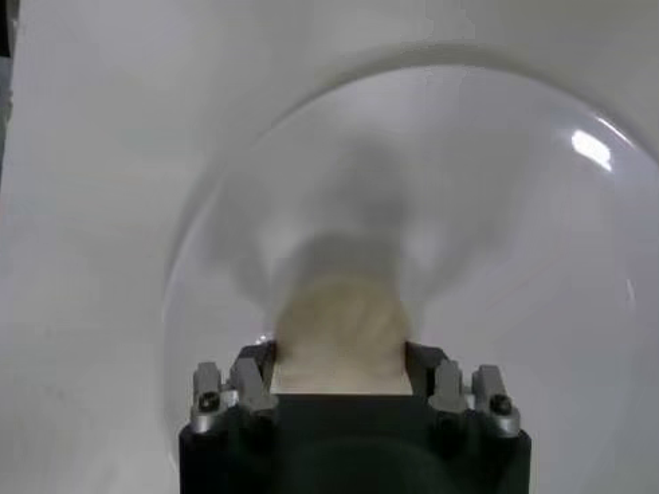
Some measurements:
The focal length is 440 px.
Input: how about the surface at (490, 270), is it farther than 20 inches from the camera
Output: No
Input: what is distance of the surface at (654, 255) to the camera
I need it in inches. Tell me briefly.
Output: Maybe 10.2 inches.
Input: the depth at the plate at (529, 242) in inches? Tell me briefly.
Output: Roughly 10.3 inches from the viewpoint.
